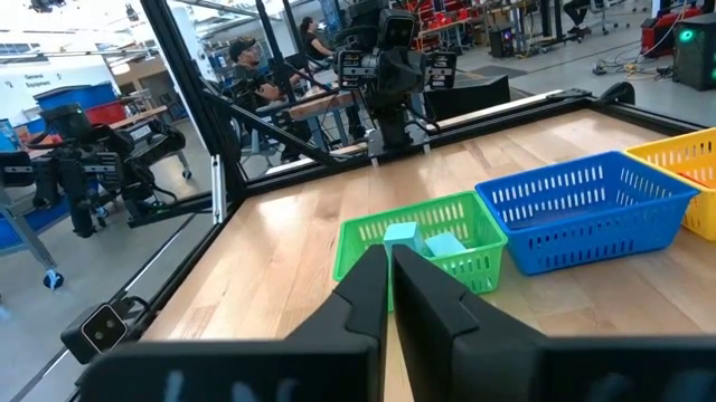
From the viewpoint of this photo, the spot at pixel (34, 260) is 3.35 meters away.
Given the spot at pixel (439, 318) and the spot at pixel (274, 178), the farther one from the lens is the spot at pixel (274, 178).
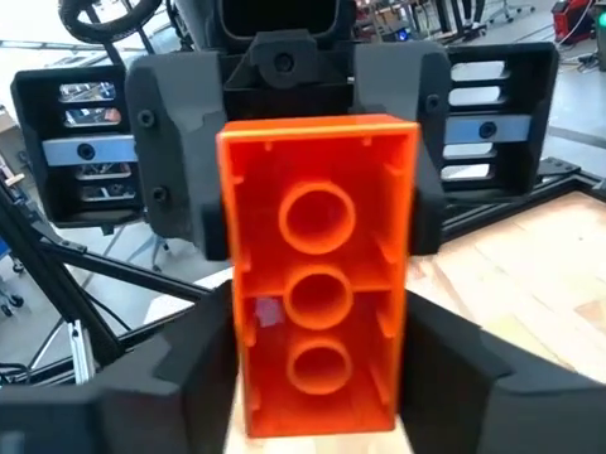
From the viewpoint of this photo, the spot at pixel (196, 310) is 0.08 meters away.
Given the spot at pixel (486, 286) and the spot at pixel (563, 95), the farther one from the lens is the spot at pixel (563, 95).
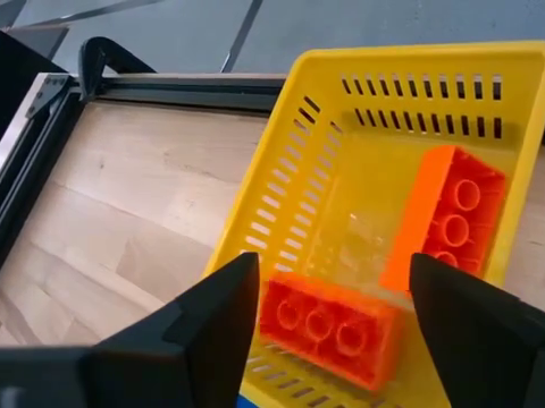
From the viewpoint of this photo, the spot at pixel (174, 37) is 2.13 meters away.
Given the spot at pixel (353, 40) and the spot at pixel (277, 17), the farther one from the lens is the spot at pixel (277, 17).
